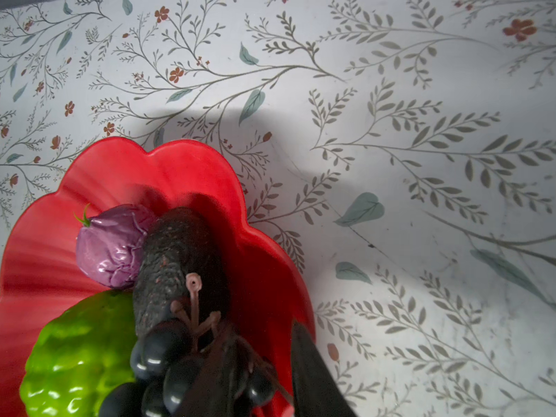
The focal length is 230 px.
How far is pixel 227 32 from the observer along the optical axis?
0.691 feet

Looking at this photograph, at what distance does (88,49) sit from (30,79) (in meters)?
0.103

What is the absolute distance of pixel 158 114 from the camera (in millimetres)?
219

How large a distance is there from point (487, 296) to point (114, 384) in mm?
216

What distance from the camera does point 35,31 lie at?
29.3 centimetres

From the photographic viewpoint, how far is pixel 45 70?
0.907 ft

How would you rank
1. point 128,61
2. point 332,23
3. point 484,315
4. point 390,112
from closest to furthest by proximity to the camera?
point 484,315, point 390,112, point 332,23, point 128,61

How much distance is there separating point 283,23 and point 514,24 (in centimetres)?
15.5

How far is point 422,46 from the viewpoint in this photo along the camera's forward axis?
166mm

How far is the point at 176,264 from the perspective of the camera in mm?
131

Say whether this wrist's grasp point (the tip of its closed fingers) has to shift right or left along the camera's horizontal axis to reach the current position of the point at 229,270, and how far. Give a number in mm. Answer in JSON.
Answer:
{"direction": "left", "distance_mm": 29}

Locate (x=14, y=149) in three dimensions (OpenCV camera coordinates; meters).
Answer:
(-0.328, -0.068, 0.270)

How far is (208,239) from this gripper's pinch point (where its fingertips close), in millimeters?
73

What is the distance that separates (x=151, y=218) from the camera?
168 mm

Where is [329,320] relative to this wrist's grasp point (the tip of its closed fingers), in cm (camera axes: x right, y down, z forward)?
(4.0, 2.0, 6.2)

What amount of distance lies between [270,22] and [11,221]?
1.144 ft

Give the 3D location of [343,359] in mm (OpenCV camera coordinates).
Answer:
(41, 89, 152)

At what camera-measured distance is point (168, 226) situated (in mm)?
143

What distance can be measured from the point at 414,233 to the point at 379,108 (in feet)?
0.273

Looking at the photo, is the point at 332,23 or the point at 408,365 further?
the point at 332,23

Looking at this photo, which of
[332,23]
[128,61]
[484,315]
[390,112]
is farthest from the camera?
[128,61]

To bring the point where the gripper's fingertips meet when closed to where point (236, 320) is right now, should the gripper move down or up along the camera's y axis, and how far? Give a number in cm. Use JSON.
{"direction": "down", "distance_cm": 2.6}

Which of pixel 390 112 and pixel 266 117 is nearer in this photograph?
pixel 390 112

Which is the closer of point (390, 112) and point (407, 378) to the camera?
point (407, 378)

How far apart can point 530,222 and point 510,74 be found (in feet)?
0.279

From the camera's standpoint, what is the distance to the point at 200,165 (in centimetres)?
14.7

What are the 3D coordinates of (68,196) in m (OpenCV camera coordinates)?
(-0.165, -0.009, 0.174)
